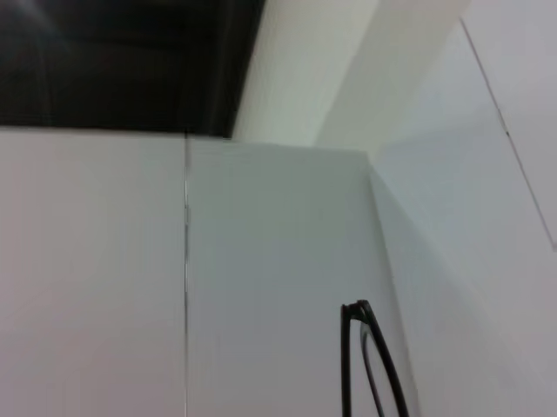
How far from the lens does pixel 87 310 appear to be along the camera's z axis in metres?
0.884

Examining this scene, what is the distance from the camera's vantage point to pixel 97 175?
1.002m

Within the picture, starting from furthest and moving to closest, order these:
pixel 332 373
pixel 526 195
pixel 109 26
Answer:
pixel 109 26
pixel 332 373
pixel 526 195

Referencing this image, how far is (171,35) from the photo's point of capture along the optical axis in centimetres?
226.3

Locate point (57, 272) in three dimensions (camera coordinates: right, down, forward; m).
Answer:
(-0.388, 0.107, 0.907)

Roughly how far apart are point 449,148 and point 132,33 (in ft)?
5.842

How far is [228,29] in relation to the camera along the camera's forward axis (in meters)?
2.202

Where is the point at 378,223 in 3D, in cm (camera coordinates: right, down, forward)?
(18.8, 2.8, 105.9)

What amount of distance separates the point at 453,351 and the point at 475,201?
23.0 cm

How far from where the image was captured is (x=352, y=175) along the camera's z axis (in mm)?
1110

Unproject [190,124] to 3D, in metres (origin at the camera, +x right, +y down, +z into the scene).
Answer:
(-0.452, -0.410, 2.533)

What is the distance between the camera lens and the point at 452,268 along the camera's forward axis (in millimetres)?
808

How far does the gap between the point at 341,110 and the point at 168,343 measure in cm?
69.1

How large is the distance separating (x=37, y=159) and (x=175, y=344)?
17.38 inches

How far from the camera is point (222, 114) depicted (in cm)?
244.2

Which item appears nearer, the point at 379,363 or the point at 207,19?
the point at 379,363

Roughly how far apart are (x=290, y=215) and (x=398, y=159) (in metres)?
0.232

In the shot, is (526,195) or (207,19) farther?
(207,19)

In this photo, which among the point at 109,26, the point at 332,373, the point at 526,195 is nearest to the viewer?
the point at 526,195

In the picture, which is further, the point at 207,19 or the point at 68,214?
the point at 207,19

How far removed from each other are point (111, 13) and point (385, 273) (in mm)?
1721

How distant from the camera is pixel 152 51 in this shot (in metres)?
2.294

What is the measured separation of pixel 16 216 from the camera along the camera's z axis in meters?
0.937
